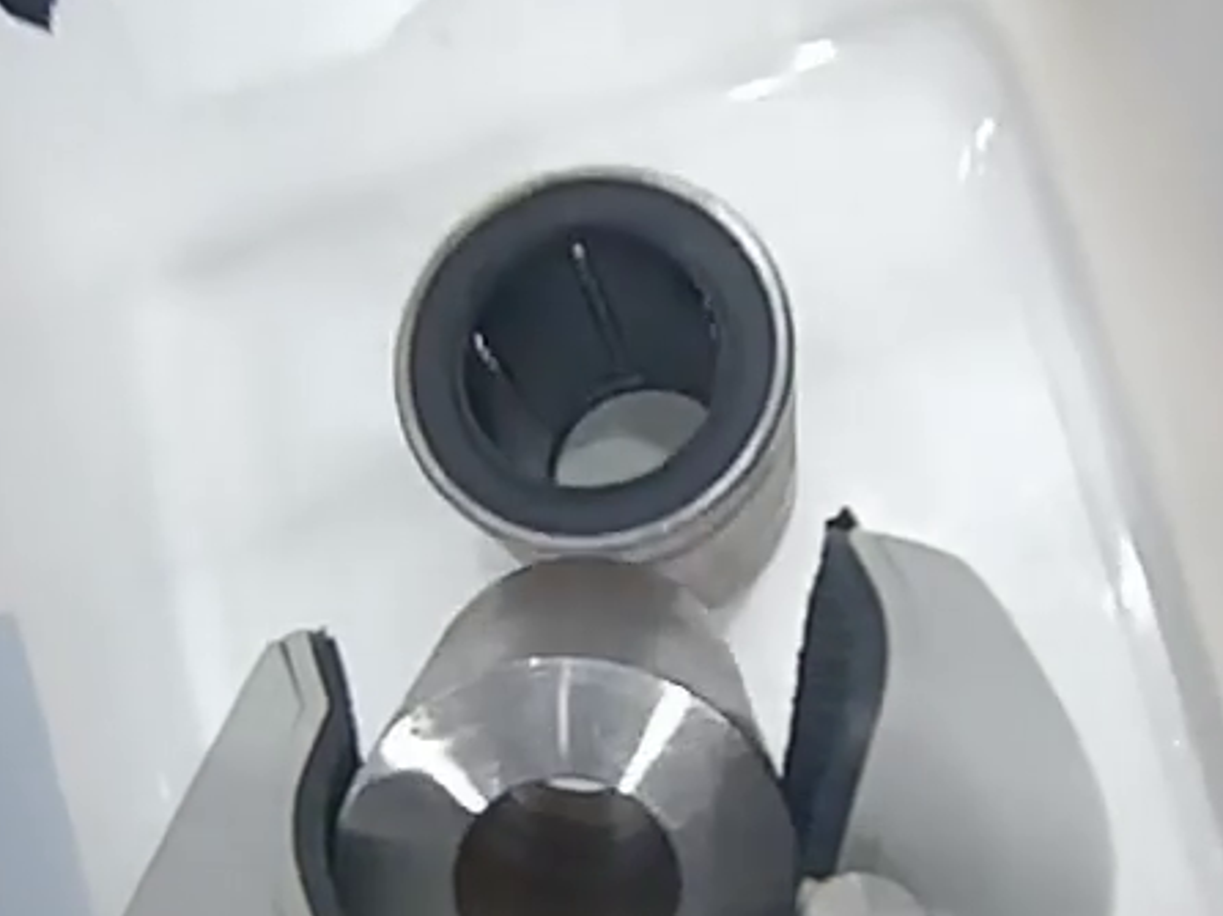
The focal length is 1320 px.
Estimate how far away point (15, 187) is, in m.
0.23
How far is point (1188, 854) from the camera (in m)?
0.21
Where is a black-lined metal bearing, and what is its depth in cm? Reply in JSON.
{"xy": [599, 385], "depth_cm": 20.7}
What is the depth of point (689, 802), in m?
0.11
